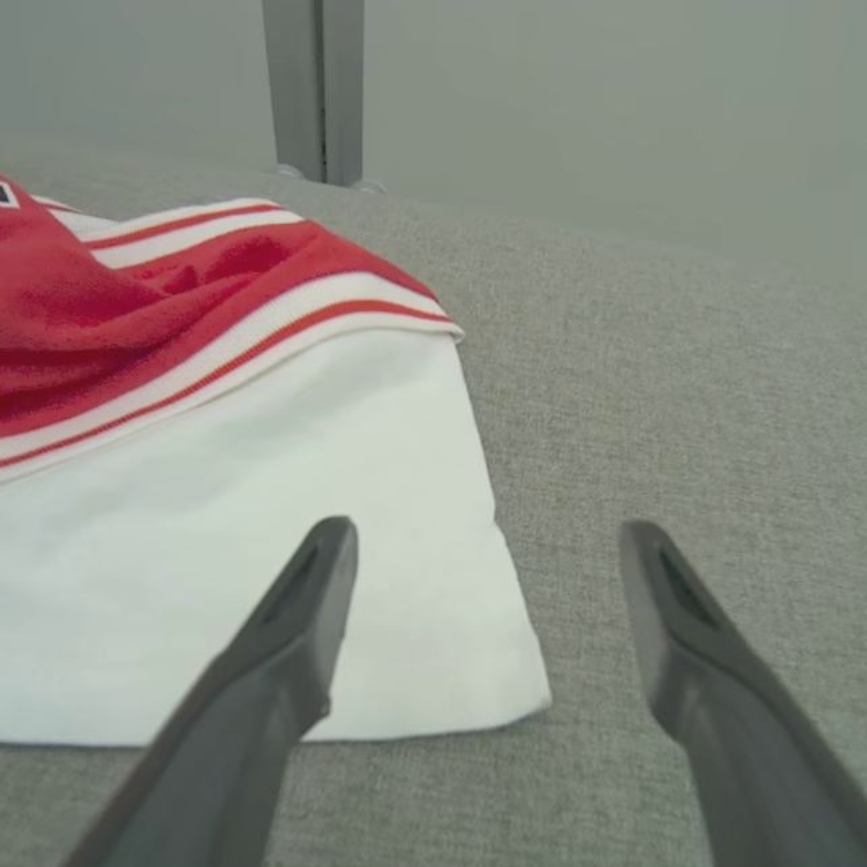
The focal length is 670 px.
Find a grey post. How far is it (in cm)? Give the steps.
Pixel: (313, 86)
Edge pixels: (270, 93), (363, 93)
Apparent span = 363 − 270 = 93 px
Physical span ≈ 7.7 cm
Depth = focal length × physical span / apparent span = 670 × 7.7 / 93 = 55.5 cm
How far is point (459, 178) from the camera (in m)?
0.559
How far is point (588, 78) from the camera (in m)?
0.498
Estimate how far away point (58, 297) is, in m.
0.154
